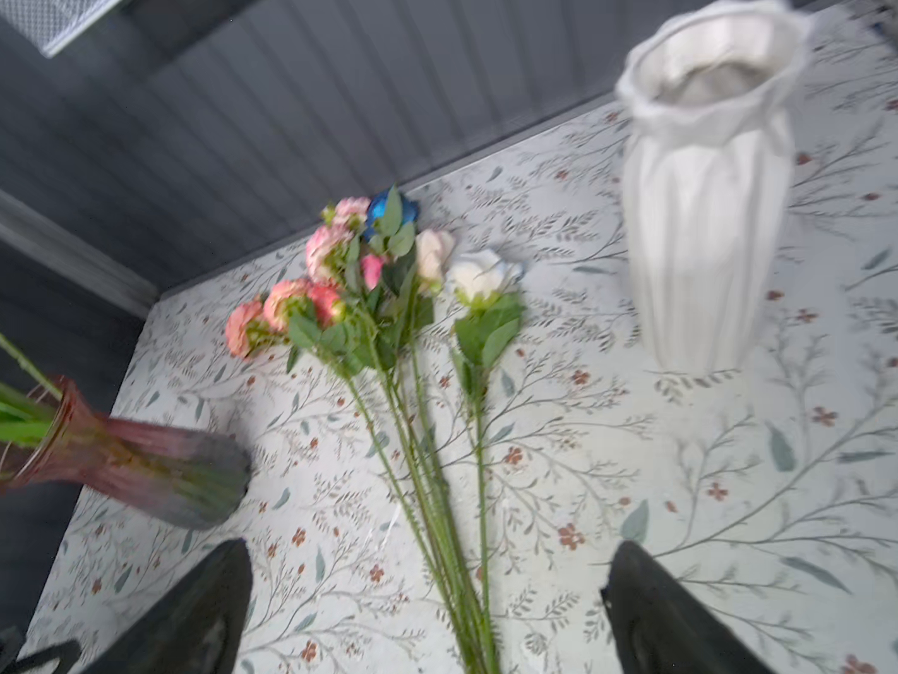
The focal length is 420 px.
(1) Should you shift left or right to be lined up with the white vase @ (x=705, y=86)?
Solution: For alignment with the white vase @ (x=705, y=86), the direction of travel is right.
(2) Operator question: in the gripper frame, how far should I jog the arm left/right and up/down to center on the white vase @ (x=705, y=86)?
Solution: To line the gripper up with the white vase @ (x=705, y=86) in its own frame, it should move 141 mm to the right and 91 mm up.
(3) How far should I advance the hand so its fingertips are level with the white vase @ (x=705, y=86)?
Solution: Counting only the direction the gripper points, the white vase @ (x=705, y=86) is ahead of the jaw tips by 174 mm.
